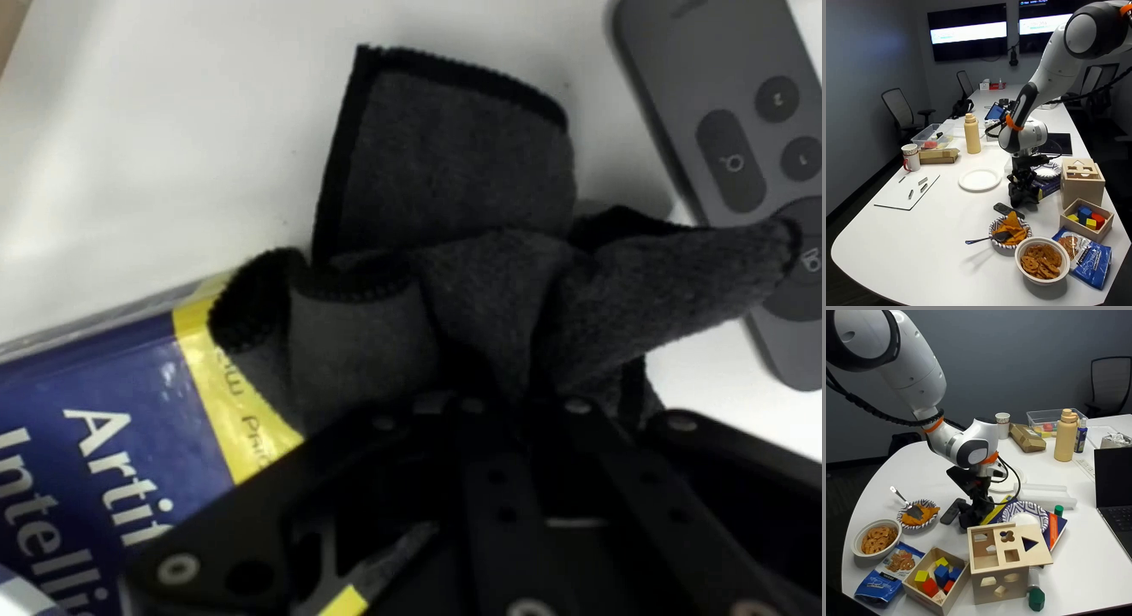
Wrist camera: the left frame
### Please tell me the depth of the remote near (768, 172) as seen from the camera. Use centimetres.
approximately 19.7 centimetres

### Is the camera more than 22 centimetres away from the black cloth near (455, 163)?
no

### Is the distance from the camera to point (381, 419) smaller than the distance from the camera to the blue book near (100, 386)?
yes

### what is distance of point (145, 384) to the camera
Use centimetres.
approximately 15.1 centimetres

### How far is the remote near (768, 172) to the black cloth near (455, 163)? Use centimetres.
approximately 10.3 centimetres

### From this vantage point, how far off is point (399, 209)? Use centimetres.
approximately 16.0 centimetres

